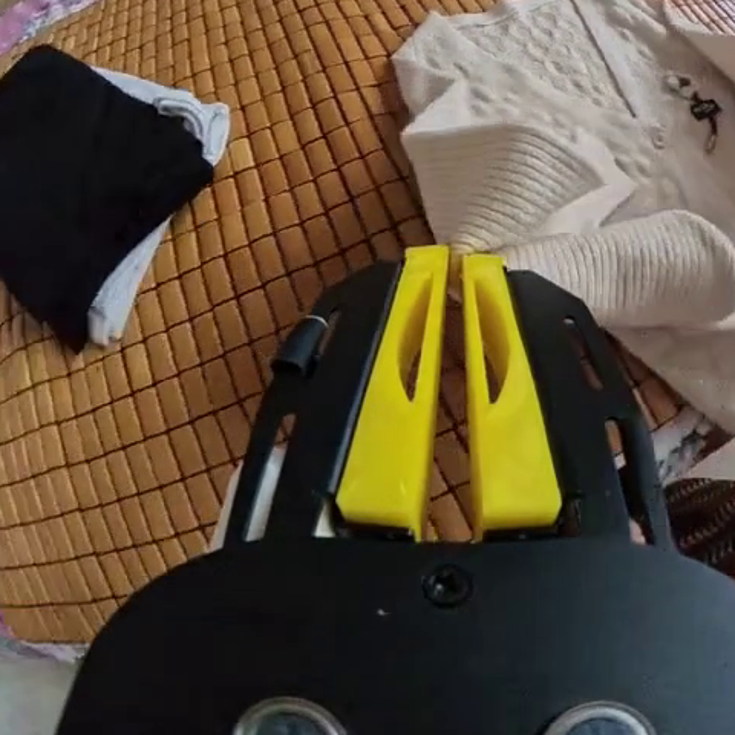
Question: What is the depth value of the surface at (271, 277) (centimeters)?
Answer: 36.2 centimeters.

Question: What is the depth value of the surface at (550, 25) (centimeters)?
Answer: 37.4 centimeters.

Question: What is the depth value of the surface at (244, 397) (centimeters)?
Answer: 35.5 centimeters.

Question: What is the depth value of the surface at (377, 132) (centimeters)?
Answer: 37.4 centimeters.

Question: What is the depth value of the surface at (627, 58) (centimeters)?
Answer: 35.4 centimeters.

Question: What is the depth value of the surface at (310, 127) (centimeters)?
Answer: 38.1 centimeters.

